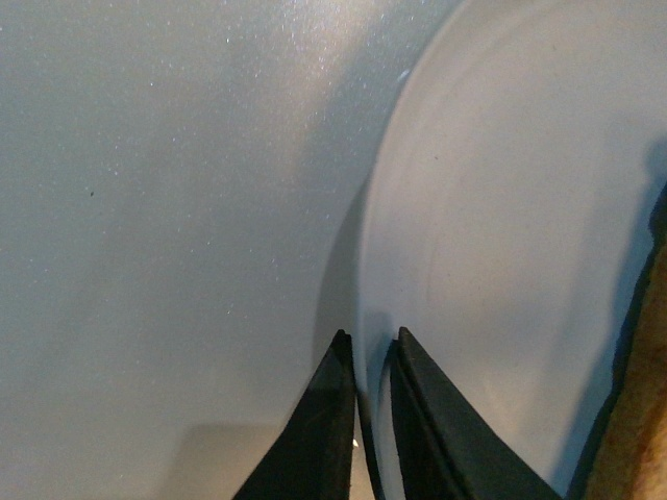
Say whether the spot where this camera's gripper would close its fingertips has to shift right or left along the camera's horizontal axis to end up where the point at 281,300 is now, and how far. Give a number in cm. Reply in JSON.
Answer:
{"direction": "left", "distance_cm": 2.1}

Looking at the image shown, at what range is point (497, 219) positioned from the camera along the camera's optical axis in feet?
0.347

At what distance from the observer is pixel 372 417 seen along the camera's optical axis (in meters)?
0.098

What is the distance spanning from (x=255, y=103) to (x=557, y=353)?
0.326 ft

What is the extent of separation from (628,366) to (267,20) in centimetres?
12.9

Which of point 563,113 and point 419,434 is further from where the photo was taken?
point 563,113

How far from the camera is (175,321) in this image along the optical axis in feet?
0.334

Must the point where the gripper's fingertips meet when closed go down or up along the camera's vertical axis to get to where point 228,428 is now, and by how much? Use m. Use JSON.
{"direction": "down", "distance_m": 0.022}

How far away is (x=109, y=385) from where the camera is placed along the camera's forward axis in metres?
0.103

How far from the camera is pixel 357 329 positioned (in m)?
0.101

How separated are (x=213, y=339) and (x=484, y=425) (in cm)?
6.4

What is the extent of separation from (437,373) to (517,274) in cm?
4.1

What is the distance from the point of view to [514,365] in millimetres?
106

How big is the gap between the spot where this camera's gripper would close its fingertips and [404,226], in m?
0.030

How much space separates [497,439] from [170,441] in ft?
0.260

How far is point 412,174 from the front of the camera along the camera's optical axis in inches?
4.03

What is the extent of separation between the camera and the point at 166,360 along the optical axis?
103mm

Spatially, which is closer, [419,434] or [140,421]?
[419,434]

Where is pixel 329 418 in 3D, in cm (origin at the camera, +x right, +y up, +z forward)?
(-0.1, -2.7, 7.0)

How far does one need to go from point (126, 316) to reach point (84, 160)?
0.039 meters

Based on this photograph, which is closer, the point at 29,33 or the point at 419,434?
the point at 419,434

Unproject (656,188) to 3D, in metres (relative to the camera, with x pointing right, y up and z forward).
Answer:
(0.088, 0.018, 0.112)

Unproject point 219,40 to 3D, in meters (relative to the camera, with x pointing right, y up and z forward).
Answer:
(-0.027, 0.052, 0.100)

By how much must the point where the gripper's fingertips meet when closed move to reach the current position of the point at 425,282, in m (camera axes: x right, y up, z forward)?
(0.014, 0.015, 0.001)

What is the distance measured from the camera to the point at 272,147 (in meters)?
0.099
